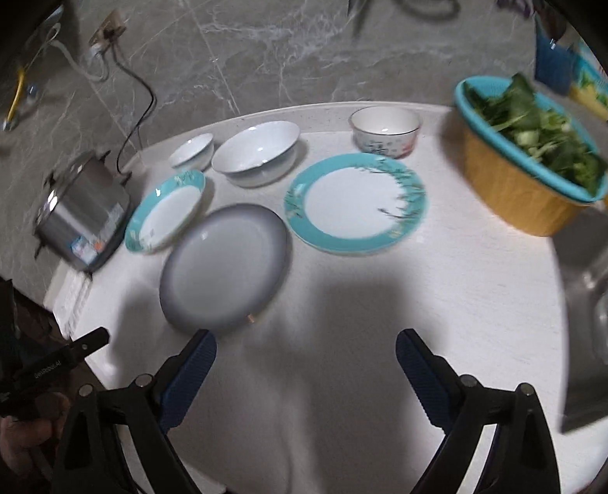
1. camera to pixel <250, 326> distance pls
245 millimeters.
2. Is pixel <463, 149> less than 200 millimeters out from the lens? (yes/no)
No.
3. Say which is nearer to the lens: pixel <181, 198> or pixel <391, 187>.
Pixel <391, 187>.
